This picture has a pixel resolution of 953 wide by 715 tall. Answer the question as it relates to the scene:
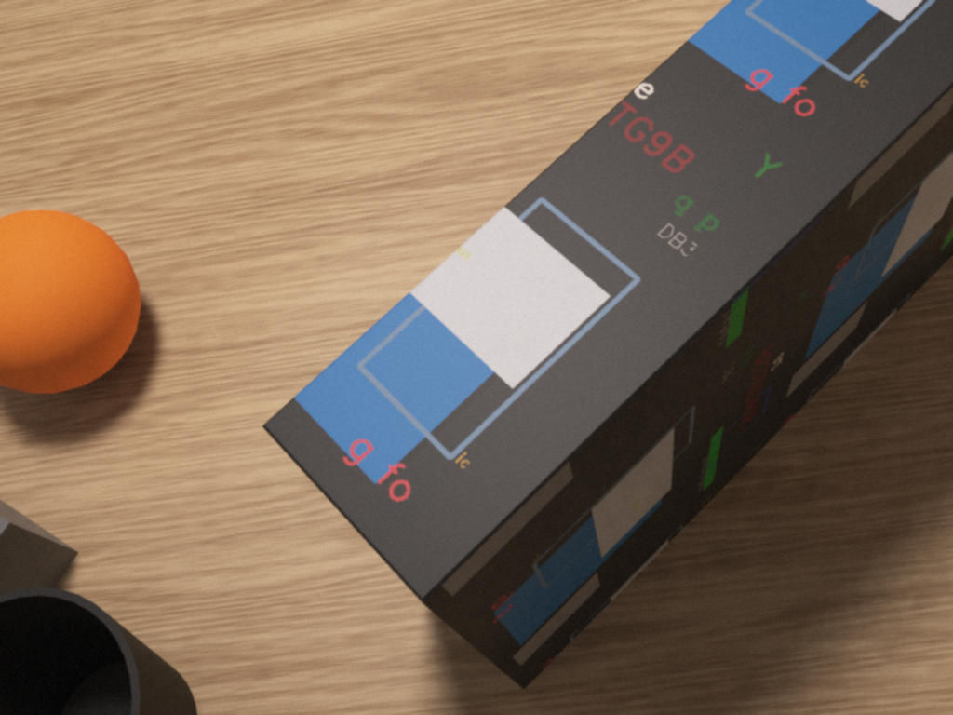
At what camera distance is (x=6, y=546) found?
1.398 feet

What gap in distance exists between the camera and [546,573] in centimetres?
30.7

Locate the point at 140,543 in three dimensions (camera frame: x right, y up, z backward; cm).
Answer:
(-15.0, -8.3, -46.9)

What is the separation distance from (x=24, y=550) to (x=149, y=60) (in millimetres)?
279

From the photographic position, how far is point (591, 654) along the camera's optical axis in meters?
0.421

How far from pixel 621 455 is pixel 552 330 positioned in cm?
4.2

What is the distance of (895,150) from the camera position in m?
0.267

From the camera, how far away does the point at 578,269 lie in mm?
261

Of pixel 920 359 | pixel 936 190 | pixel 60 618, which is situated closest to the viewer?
pixel 936 190

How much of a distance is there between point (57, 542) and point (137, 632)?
0.053 meters

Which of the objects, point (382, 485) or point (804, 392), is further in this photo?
point (804, 392)

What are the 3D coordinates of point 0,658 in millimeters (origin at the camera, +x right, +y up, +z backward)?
(-181, -115, -402)

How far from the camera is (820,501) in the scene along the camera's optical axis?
0.430m

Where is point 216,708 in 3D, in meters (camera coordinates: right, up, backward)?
(-0.107, -0.145, -0.436)

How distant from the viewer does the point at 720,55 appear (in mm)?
279

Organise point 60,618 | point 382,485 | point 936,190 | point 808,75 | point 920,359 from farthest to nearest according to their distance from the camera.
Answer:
point 920,359, point 60,618, point 936,190, point 808,75, point 382,485

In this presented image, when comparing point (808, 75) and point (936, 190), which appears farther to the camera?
point (936, 190)

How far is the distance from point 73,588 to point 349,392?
0.271 m

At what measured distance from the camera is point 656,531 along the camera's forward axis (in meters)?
0.392

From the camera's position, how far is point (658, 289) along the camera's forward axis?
0.839ft

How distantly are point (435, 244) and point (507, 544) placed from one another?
0.271 meters

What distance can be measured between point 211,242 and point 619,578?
0.263 meters

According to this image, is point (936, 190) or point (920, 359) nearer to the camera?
point (936, 190)
